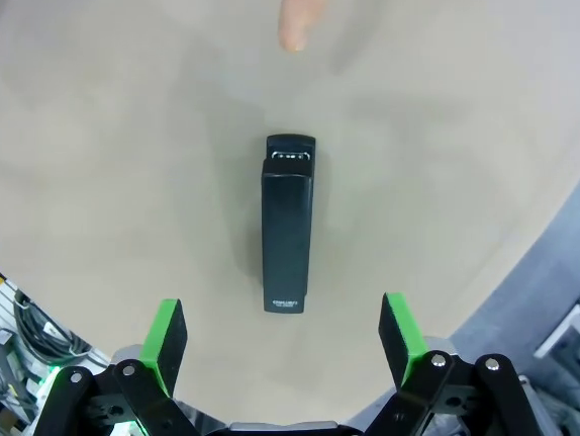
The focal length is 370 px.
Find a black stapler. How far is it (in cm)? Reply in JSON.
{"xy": [289, 163], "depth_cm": 19.9}
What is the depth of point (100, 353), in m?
0.473
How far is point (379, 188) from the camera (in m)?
0.249
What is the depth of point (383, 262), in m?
0.267
